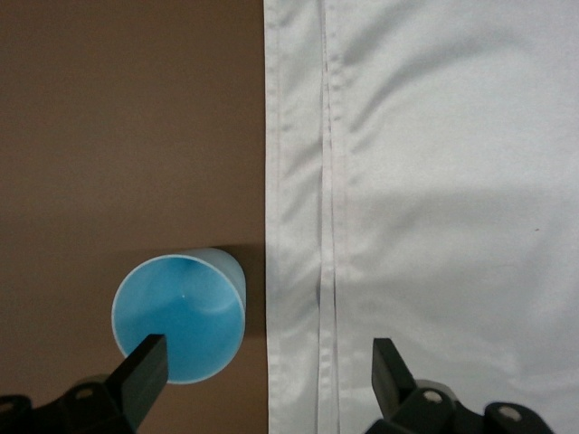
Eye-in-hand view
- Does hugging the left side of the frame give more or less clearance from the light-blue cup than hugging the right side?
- less
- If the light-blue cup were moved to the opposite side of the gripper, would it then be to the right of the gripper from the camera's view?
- yes
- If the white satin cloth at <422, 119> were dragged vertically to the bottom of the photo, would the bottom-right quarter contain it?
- yes
